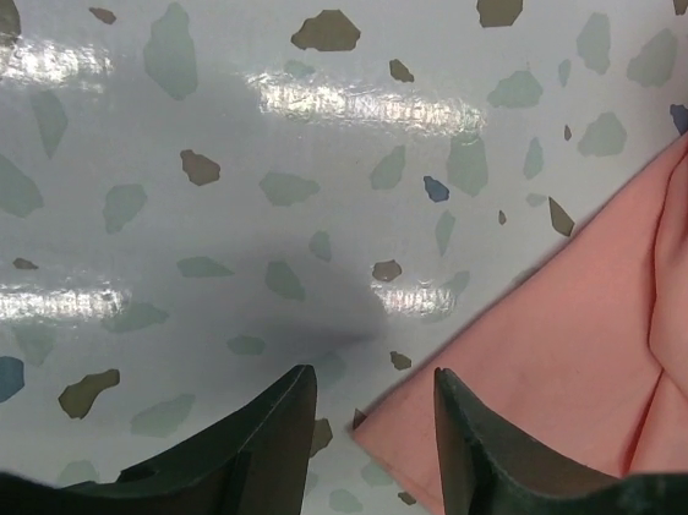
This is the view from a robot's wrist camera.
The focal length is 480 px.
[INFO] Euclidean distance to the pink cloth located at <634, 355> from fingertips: 138 millimeters
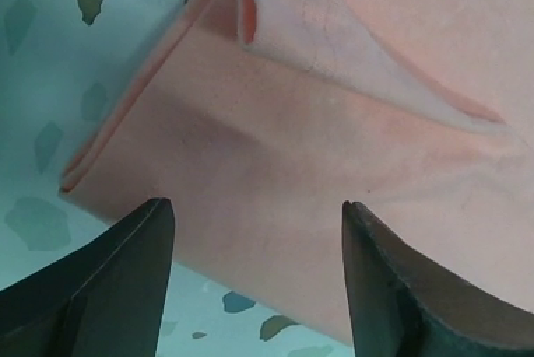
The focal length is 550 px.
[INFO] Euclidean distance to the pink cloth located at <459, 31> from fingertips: 101 millimeters
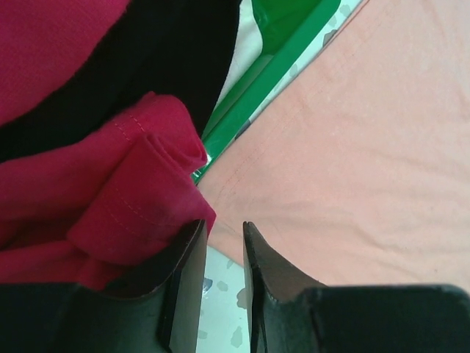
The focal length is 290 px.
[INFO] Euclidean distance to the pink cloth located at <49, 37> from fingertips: 106 millimeters
